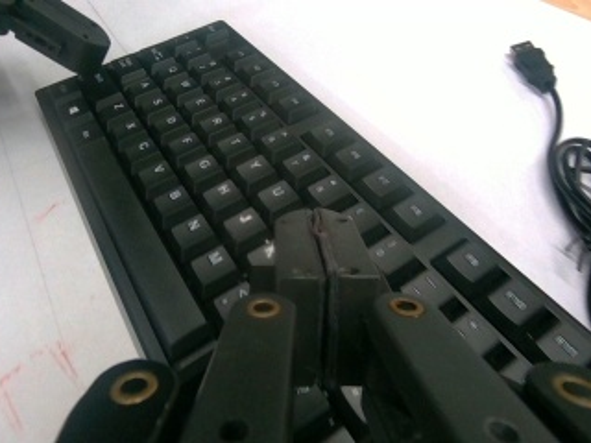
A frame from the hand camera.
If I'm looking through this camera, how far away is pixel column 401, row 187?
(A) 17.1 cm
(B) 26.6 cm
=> (A)
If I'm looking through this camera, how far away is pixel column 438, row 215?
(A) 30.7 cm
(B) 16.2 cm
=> (B)
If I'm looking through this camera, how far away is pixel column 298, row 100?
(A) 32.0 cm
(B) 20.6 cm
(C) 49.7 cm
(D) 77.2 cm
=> (B)
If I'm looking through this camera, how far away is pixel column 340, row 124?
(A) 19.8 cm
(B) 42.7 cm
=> (A)
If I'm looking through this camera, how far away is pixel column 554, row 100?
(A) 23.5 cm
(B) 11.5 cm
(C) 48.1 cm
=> (A)
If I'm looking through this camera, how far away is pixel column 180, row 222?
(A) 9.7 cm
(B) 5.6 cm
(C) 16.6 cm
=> (C)
